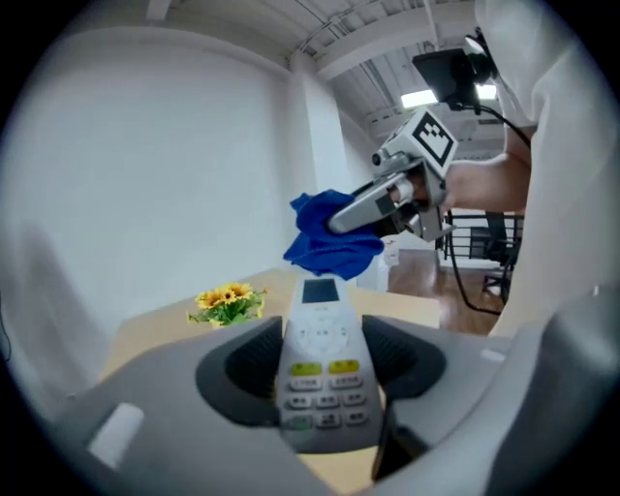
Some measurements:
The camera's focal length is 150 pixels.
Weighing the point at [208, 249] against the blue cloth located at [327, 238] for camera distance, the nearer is the blue cloth located at [327, 238].
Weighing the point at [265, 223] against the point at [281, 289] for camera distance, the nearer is the point at [281, 289].
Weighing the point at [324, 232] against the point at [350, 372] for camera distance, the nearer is the point at [350, 372].
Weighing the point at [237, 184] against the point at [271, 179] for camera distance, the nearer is the point at [237, 184].
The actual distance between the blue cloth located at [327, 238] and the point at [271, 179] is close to 101.3 centimeters.
